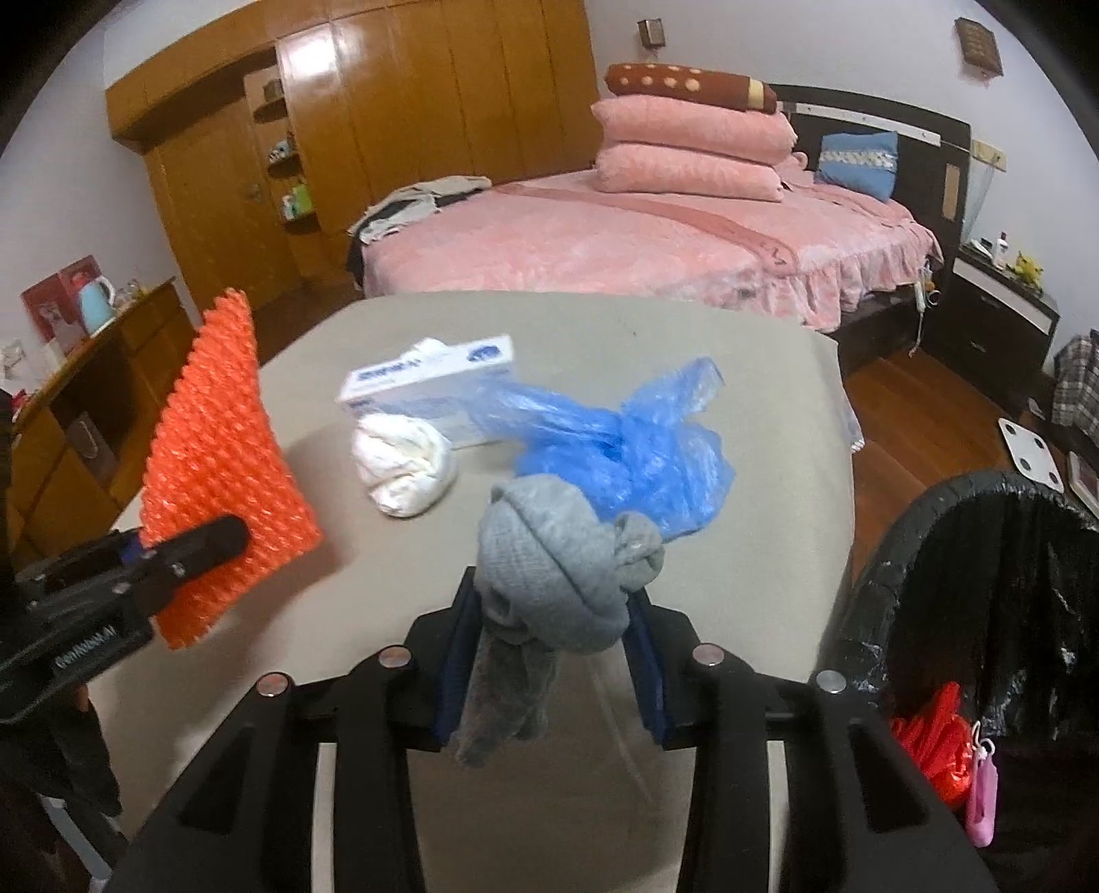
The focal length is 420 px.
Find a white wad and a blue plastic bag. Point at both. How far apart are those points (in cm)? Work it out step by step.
White wad: pixel (406, 468), depth ≈ 20.2 cm
Blue plastic bag: pixel (619, 447), depth ≈ 18.6 cm
Offset in the image plane ≈ 10.3 cm
Depth offset = 20.2 − 18.6 = 1.6 cm
Distance = √(offset in the image plane² + depth offset²) = √(10.3² + 1.6²) = 10.4 cm
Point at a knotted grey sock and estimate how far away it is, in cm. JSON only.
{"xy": [550, 564], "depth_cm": 8.5}
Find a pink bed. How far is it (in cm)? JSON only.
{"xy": [653, 241], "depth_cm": 69.2}
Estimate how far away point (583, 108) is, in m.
2.452
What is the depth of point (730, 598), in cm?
16.0
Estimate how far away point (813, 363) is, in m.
0.277
